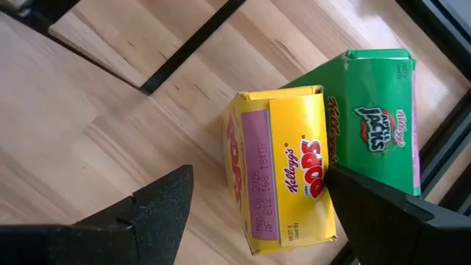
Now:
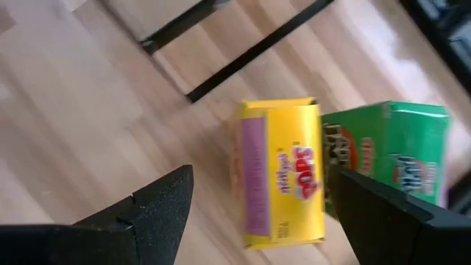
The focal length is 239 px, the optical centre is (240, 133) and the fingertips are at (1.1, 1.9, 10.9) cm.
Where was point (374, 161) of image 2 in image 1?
[340, 120]
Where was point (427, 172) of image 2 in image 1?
[395, 122]
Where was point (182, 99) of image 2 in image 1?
[137, 91]
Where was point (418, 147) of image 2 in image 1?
[383, 96]
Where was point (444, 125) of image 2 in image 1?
[407, 67]
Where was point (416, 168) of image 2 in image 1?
[384, 119]
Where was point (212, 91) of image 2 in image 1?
[170, 78]
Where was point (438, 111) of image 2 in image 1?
[400, 54]
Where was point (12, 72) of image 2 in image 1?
out of view
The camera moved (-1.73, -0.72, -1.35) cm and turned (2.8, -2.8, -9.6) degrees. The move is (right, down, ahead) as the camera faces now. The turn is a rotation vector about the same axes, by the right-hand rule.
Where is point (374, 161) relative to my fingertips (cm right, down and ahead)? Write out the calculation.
Same point in image 1: (340, 120)
Lens distortion: small, but the parallax is too slight for a reliable depth
Estimated depth ~ 12.5 cm
Right of the camera = (x - centre x) * depth / focal length = (374 - 240) * 12.5 / 239 = 7.0 cm
Down from the camera = (y - centre y) * depth / focal length = (161 - 133) * 12.5 / 239 = 1.5 cm
From the fingertips = (right, down, depth) - fingertips = (7.0, 1.5, 12.5) - (1.1, 1.9, 10.9) = (5.9, -0.4, 1.6) cm
Would the fingertips close on that exact spot? no
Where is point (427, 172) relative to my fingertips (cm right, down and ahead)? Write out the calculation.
Same point in image 1: (395, 122)
Lens distortion: small
With the camera's turn undone = (395, 122) rotated by (-2.8, 2.8, 9.6) degrees = (411, 161)
Disparity in x = 411 - 427 = -16 px
Pixels from centre = 411 - 240 = 171 px
Depth = (focal length * move right - pixels from centre * move ahead) / disparity = (239 * (-1.73) - 171 * (-1.35)) / (-16) = (-413.47 - (-230.85)) / (-16) = -182.62 / (-16) = 11.4 cm
Right of the camera = (x - centre x) * depth / focal length = (427 - 240) * 11.4 / 239 = 8.9 cm
Down from the camera = (y - centre y) * depth / focal length = (172 - 133) * 11.4 / 239 = 1.9 cm
From the fingertips = (right, down, depth) - fingertips = (8.9, 1.9, 11.4) - (1.1, 1.9, 10.9) = (7.8, 0.0, 0.5) cm
Would the fingertips close on that exact spot? no
